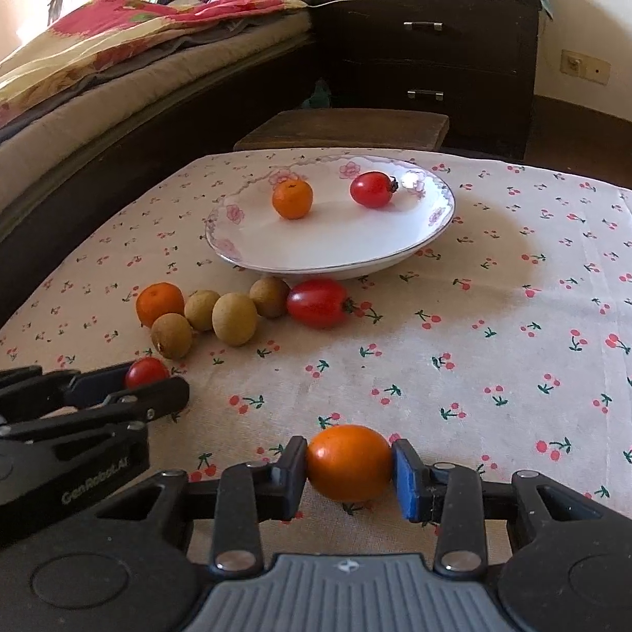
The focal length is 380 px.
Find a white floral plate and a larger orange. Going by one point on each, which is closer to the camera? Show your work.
White floral plate: pixel (342, 240), depth ≈ 27.9 cm
Larger orange: pixel (348, 459), depth ≈ 12.6 cm
Comparison: 12.6 < 27.9
Closer to the camera: larger orange
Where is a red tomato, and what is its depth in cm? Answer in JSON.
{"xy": [371, 189], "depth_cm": 28.9}
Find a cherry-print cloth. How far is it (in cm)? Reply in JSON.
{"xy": [545, 338], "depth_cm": 20.7}
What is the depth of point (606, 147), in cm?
96.6
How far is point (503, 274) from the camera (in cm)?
24.7
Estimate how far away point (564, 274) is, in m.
0.240
